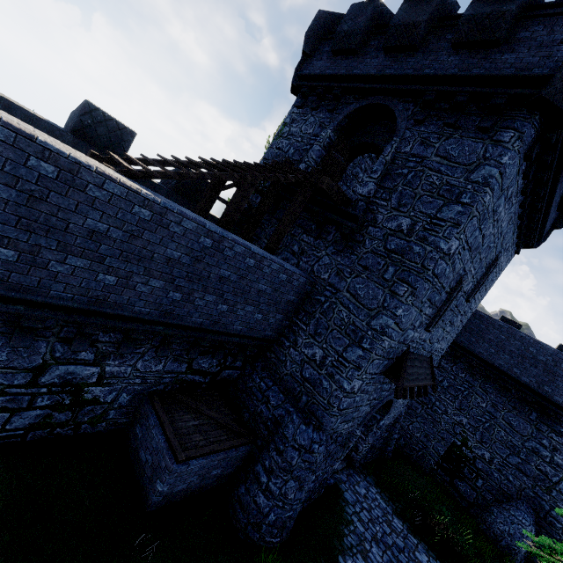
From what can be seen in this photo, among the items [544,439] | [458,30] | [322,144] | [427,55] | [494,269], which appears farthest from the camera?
[544,439]

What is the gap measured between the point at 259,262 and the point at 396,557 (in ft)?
37.4

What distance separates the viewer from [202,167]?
7445mm

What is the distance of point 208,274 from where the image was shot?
276 inches

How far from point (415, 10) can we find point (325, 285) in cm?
960

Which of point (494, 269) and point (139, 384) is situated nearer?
point (139, 384)

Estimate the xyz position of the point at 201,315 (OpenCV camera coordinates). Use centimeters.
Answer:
(-212, 90, 751)

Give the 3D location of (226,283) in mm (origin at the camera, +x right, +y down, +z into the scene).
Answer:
(-1467, 59, 7512)

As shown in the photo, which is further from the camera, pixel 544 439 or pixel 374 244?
pixel 544 439

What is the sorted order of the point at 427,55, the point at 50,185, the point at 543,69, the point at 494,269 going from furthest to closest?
1. the point at 494,269
2. the point at 427,55
3. the point at 543,69
4. the point at 50,185

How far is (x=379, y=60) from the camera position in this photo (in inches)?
408

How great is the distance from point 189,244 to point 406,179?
7.10m

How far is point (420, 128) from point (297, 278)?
6.32 metres

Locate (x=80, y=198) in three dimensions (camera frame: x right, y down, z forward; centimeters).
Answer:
(-333, -138, 467)

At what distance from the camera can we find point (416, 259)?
8.20 m

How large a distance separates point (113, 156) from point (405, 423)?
72.5ft

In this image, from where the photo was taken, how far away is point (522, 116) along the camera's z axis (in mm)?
7531

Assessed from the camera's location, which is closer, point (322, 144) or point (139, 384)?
point (139, 384)

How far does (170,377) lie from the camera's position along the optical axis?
8.58 metres

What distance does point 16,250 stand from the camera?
4.47 metres

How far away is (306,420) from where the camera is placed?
8812 millimetres

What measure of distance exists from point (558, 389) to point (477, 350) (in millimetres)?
3939

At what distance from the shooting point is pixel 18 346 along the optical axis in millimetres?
5414
